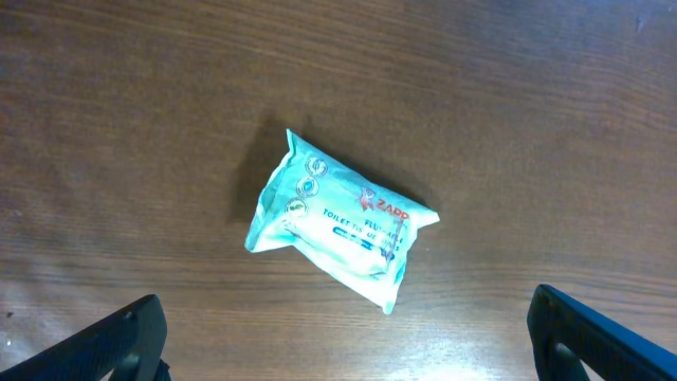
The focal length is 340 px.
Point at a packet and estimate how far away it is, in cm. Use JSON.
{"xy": [349, 222], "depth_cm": 22.2}
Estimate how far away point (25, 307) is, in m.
0.22
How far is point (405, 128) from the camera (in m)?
0.26
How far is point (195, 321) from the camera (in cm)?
24.1
